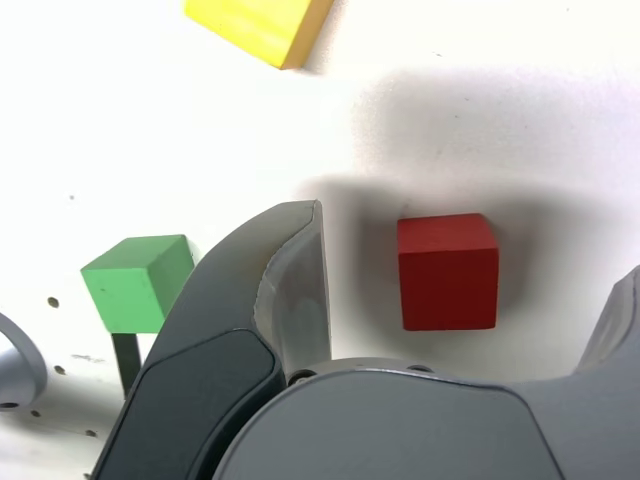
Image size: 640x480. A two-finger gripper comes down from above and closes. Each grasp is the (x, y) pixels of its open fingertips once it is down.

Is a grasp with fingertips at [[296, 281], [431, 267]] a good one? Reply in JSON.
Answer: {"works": false, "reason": "finger_hits_object"}

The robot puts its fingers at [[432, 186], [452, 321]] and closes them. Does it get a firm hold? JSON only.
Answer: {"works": true}

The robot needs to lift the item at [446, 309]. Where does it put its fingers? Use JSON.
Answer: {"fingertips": [[376, 261], [509, 256]]}

